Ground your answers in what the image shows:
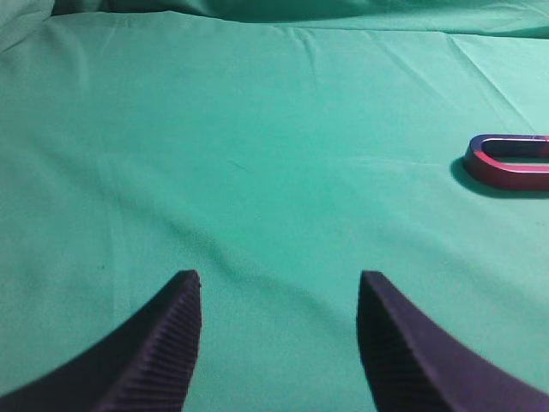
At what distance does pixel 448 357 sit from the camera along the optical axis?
7.7 centimetres

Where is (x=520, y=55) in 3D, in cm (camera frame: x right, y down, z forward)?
(30.6, -17.0, 53.1)

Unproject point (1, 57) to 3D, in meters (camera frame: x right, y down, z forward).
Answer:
(-0.293, -0.145, 0.456)

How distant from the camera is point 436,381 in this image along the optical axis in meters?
0.07

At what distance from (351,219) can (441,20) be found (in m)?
0.44

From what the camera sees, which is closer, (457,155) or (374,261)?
(374,261)

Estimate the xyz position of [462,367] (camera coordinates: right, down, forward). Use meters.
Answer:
(0.033, 0.030, 0.074)

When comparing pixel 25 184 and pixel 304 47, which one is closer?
pixel 25 184

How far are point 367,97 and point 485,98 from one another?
0.12 metres

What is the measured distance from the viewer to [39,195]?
0.29 meters

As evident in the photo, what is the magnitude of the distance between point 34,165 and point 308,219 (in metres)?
0.21

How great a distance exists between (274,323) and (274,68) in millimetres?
321

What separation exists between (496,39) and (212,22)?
38.0cm

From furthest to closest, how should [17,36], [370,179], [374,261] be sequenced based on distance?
1. [17,36]
2. [370,179]
3. [374,261]

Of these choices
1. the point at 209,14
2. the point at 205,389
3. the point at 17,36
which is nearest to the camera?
the point at 205,389

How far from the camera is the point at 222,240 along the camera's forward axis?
0.27m

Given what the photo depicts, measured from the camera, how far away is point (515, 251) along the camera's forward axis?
0.907ft

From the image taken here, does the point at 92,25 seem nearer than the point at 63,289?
No

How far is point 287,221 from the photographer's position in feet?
0.94

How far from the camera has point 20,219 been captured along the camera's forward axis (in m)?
0.28

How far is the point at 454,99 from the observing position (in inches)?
17.10

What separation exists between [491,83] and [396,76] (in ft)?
0.34

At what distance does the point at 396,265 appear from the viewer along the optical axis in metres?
0.26
